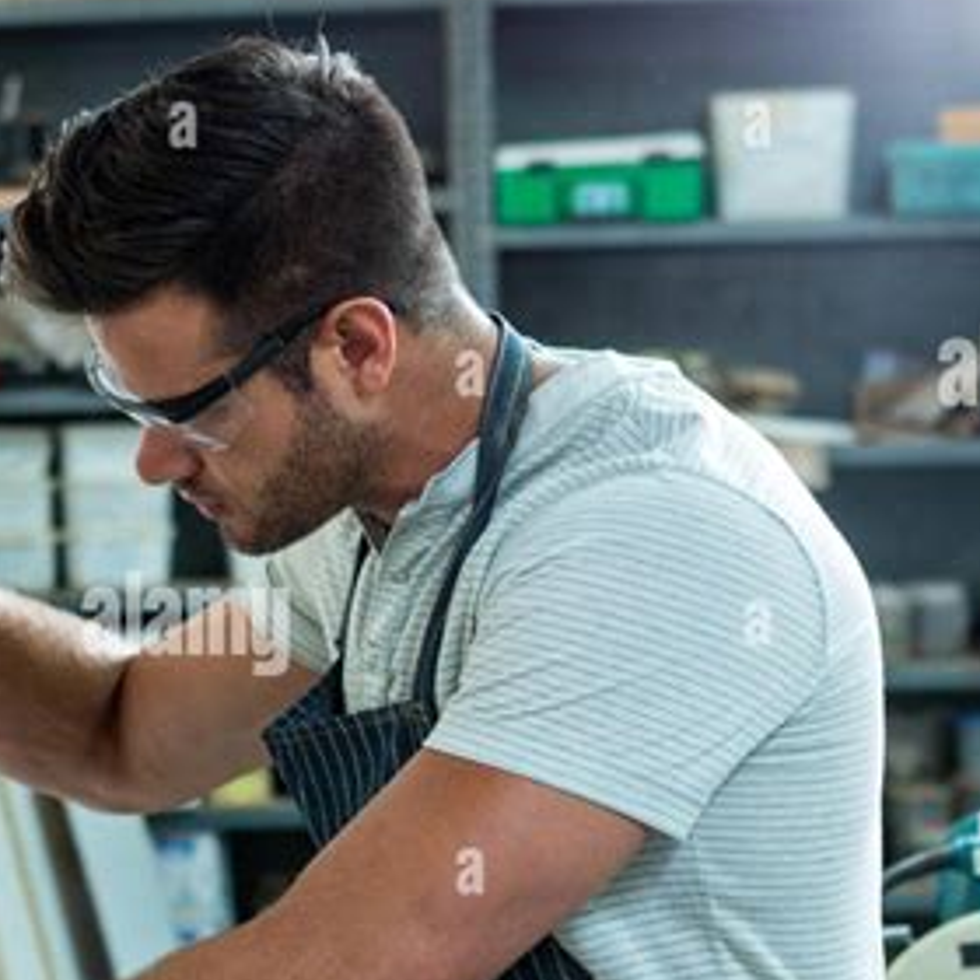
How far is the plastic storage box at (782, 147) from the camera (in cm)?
434.0
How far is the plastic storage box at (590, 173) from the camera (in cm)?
432.8
